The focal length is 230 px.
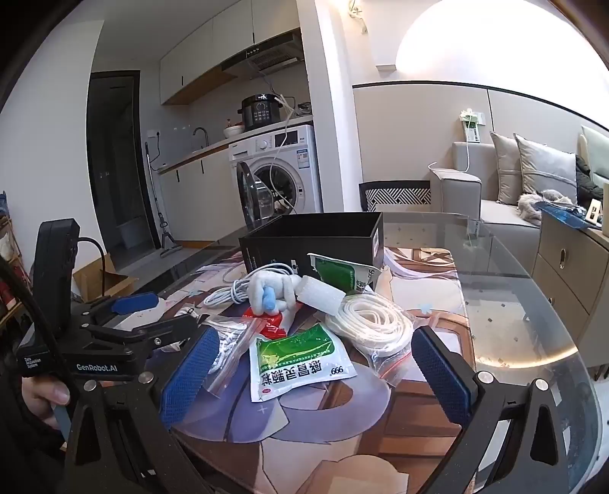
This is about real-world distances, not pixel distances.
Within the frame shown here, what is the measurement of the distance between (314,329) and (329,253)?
9.4cm

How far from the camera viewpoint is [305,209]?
1.357m

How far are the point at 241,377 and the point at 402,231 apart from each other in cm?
52.7

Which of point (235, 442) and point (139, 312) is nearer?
point (235, 442)

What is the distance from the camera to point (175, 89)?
152.4 centimetres

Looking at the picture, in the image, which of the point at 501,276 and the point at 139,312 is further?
the point at 139,312

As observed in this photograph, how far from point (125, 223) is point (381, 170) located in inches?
133.75

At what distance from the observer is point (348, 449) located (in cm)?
11.1

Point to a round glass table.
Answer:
[533,304]

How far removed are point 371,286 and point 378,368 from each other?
108 mm

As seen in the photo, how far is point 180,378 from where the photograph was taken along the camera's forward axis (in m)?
0.066

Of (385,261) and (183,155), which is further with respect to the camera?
(183,155)

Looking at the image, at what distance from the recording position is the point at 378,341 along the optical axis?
0.580 feet

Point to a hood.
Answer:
(267, 59)

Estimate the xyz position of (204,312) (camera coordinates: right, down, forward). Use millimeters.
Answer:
(-148, 65, 280)

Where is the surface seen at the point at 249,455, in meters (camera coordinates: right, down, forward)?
(-0.044, 0.126, 0.110)

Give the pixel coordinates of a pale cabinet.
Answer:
(567,274)

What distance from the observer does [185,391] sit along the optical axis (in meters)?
0.067

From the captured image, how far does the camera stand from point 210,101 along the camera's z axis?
1.859 meters

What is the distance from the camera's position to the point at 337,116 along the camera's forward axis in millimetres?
1120
